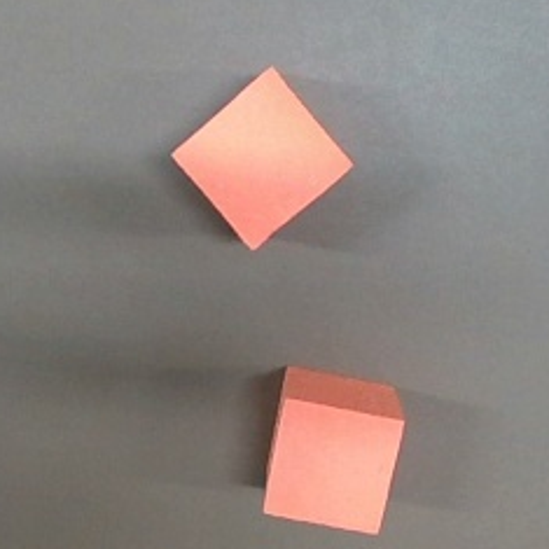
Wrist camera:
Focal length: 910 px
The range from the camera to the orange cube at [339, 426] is 438 millimetres.
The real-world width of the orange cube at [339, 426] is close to 60 millimetres.
